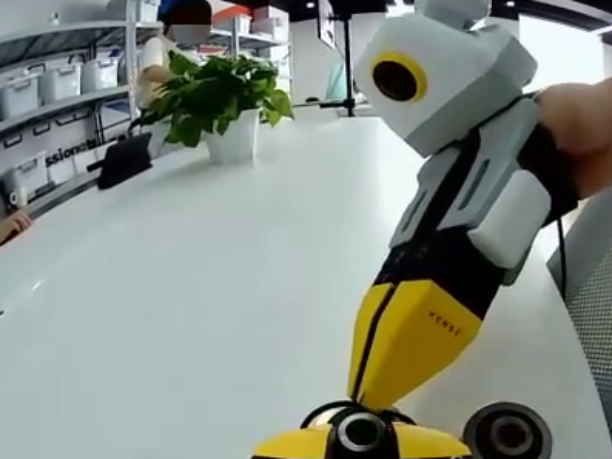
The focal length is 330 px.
Query: what is distance of pixel (x=396, y=273) to the camera
Result: 12.5 centimeters.
Query: From where this photo was taken, how far away is pixel (x=210, y=427)?
Result: 14.2 centimeters.
Query: What's the depth of pixel (x=440, y=299) in this frame?
Result: 9.4 centimeters.
Query: Estimate the distance between the camera and pixel (x=409, y=216).
Result: 15.4 centimeters.
Query: Kindly provide the distance between pixel (x=409, y=216) and pixel (x=339, y=307).
Result: 9.7 centimeters.
Query: Please determine how far apart pixel (x=298, y=407) and pixel (x=440, y=299) are.
Result: 10.1 centimeters.
Query: how far away is pixel (x=210, y=427) from pixel (x=396, y=273)
Result: 12.3 centimeters.
